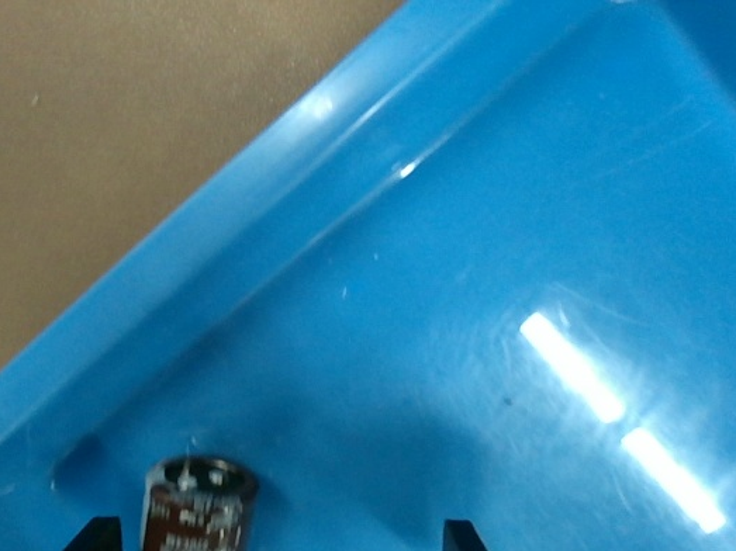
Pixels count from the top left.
**If arms enter from the left and right edges of the photo and the nearer arm always does the grasp, should the right arm take the brown capacitor?**
no

**If the arm reached for the image centre instead of the brown capacitor, which way would it be off from the brown capacitor, right or left?**
right

